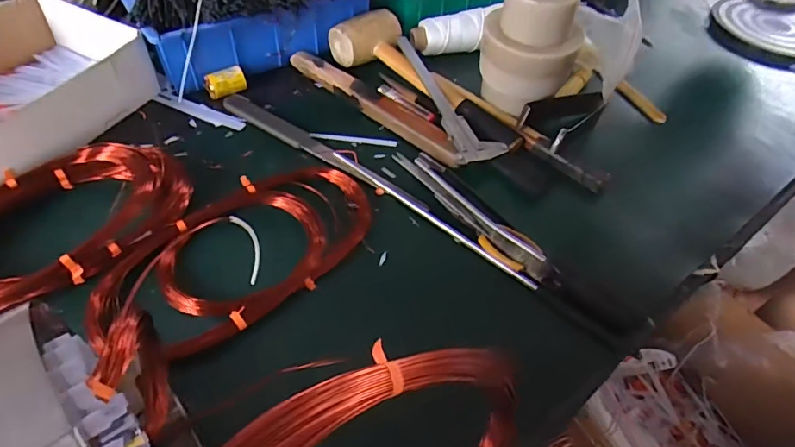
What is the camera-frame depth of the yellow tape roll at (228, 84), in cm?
60.9
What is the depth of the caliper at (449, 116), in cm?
59.8
